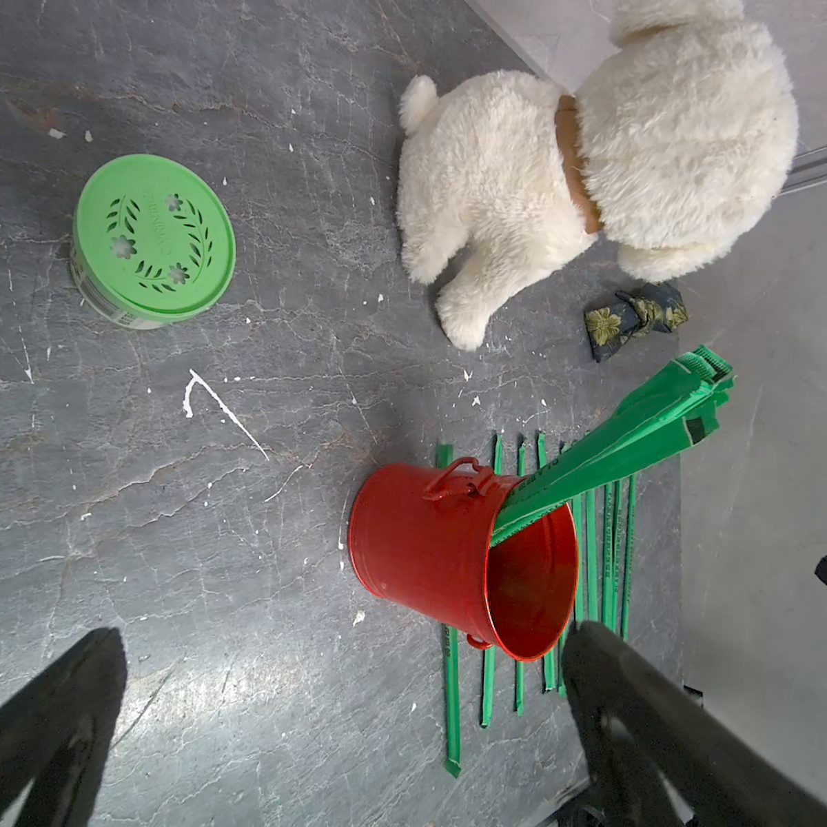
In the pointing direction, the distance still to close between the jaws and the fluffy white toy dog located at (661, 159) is 22.1 cm.
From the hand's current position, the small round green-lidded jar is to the left.
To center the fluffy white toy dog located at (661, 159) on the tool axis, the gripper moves 17.5 cm to the right and 8.1 cm up.
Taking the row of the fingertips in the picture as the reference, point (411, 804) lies below it.
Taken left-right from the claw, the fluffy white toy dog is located 17.5 cm to the right.
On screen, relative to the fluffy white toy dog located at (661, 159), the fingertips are lower.
